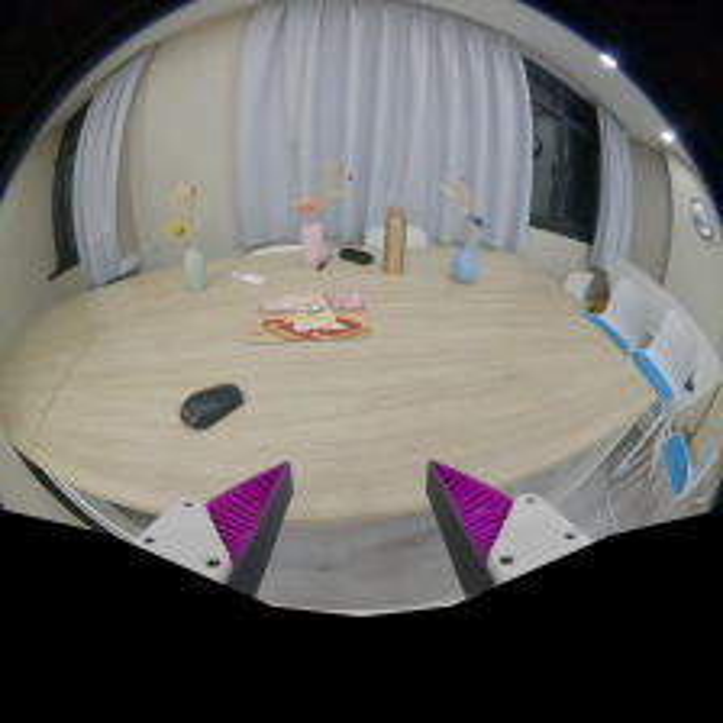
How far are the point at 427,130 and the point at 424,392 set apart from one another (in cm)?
141.8

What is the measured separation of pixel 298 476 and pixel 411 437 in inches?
6.33

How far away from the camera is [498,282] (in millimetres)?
874

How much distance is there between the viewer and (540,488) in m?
1.018

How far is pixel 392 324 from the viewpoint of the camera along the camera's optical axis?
61.1 centimetres

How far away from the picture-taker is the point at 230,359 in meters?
0.494

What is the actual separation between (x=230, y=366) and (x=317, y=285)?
0.377 m

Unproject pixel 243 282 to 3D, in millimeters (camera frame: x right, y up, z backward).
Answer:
(-360, 238, -786)

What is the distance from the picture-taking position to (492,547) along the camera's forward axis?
0.236ft

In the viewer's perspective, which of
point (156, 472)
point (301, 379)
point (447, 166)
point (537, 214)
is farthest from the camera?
point (537, 214)

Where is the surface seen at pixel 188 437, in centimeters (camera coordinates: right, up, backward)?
(-25.5, -11.3, -34.8)

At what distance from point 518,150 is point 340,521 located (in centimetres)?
197.6

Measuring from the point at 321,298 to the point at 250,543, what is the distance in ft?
2.138

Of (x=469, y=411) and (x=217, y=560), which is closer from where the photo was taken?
(x=217, y=560)

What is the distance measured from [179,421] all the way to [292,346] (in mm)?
255

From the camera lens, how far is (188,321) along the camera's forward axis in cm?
60.6

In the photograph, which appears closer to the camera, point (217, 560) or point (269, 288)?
point (217, 560)

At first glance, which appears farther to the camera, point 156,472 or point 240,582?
point 156,472

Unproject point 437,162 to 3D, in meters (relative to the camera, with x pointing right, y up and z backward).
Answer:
(0.409, 1.073, -1.216)

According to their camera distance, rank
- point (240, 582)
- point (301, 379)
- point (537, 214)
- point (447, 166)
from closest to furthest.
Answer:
1. point (240, 582)
2. point (301, 379)
3. point (447, 166)
4. point (537, 214)

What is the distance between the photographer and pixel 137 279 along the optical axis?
35.11 inches

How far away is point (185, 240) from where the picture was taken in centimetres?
122.3

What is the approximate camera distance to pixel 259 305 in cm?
66.4
